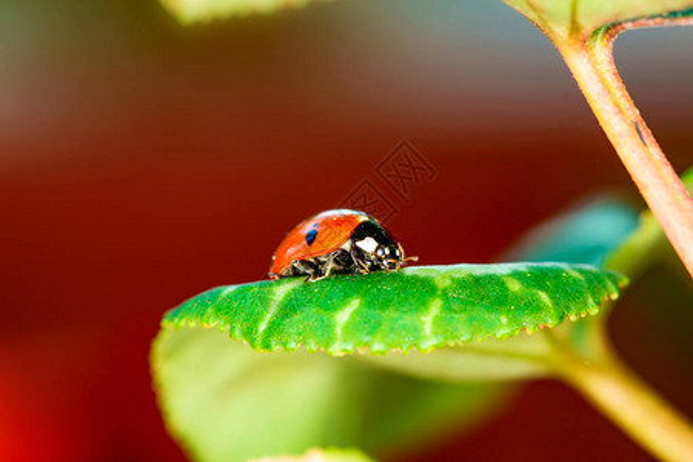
Straight-line distance, the red ladybug shell near <316, 237> to the ladybug near <338, 247> in cm? Digits only.

0.2

Straight-line distance, the small green leaf near <402, 305> to the spot at pixel <421, 296> in cm? Digits only.

0.1

Straight-line distance, the spot at pixel <626, 125> to the spot at pixel <301, 319> in cm? Digits only.

1.7

How far is the small green leaf near <402, 305> from where the picture was taken in cm? Digits only.

4.9

Find the depth of the ladybug. [cm] Digits only.

5.8

Could you estimate how far the spot at pixel <301, 319> is from the camera in cm? Digits only.

5.0

I'd like the distance from the camera to the red ladybug shell. [cm] Digits only.

5.9

Camera distance of the spot at pixel <626, 125> in cm? Digits only.

4.9

